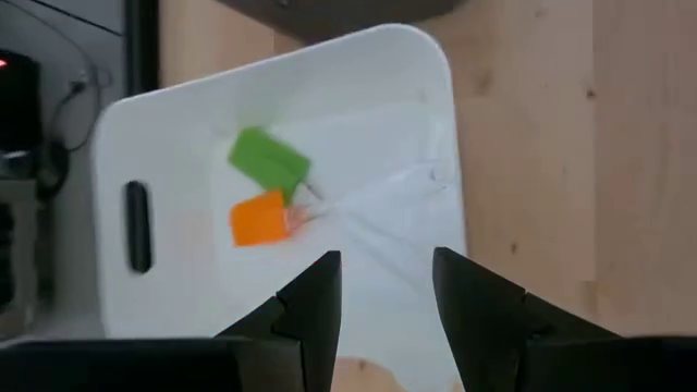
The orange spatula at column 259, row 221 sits 16.0 cm from the gripper's fingertips.
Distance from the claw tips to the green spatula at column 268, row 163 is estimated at 16.5 cm.
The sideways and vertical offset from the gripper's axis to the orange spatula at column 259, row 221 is 7.6 cm to the left and 4.5 cm down.
